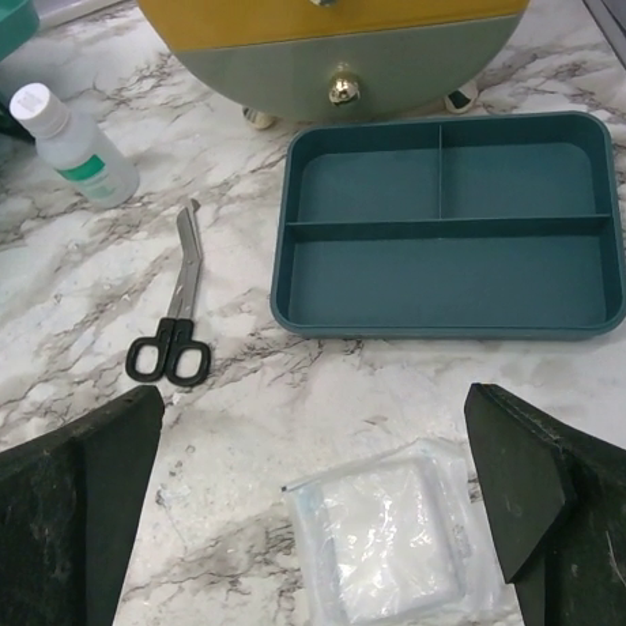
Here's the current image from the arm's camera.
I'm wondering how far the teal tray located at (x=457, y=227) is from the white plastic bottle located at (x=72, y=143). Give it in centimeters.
approx. 26.9 cm
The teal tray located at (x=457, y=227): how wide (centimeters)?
approx. 21.6 cm
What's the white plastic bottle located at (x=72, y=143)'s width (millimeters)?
approx. 42 mm
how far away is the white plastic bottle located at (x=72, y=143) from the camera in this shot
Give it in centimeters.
approx. 36.4 cm
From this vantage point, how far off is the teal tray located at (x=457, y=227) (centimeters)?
approx. 35.6 cm
